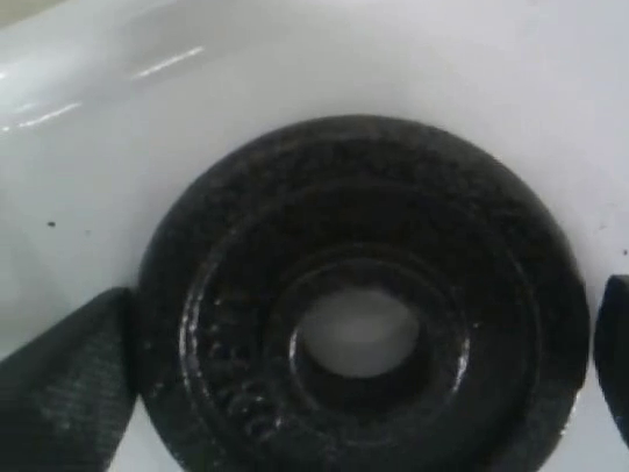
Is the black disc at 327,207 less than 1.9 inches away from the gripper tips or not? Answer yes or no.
Yes.

